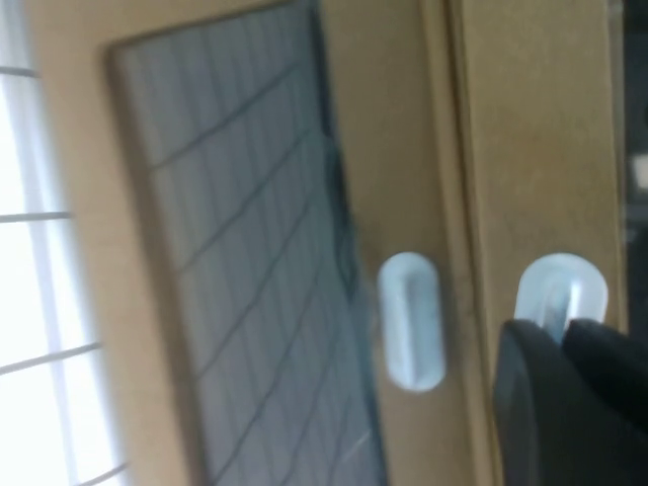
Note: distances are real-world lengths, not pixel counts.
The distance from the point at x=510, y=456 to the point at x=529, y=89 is 9 centimetres.
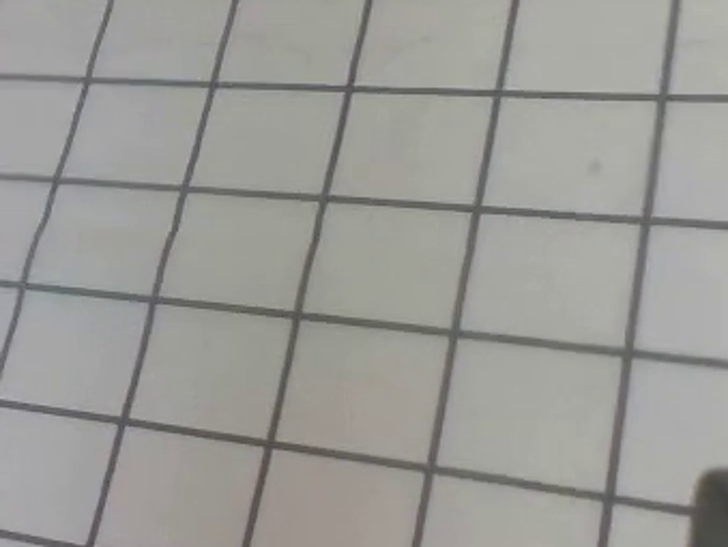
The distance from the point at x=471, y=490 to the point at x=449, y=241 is 8 centimetres.
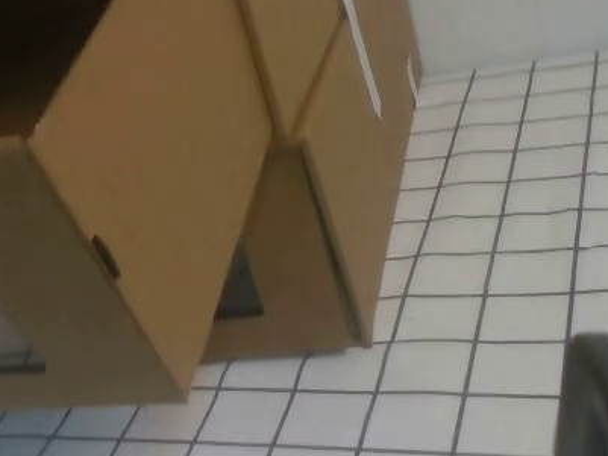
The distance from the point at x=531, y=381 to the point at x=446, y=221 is 16 centimetres.
